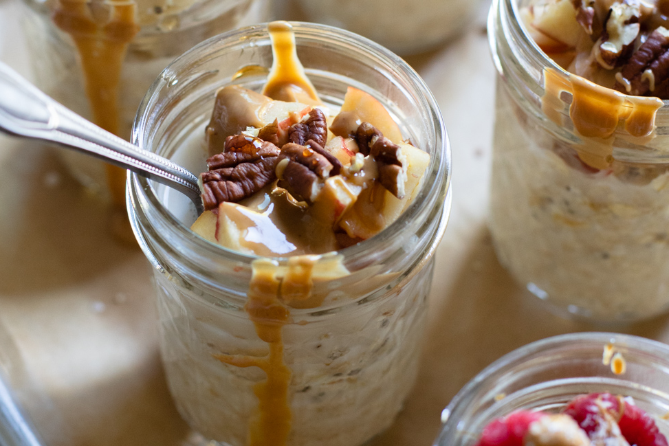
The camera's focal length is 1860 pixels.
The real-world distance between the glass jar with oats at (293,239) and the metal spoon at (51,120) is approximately 61 millimeters.
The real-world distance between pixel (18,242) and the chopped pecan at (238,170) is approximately 125 millimeters.
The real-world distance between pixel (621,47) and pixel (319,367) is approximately 104 millimeters.
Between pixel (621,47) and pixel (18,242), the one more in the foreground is pixel (621,47).
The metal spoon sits 411 millimeters from the camera.
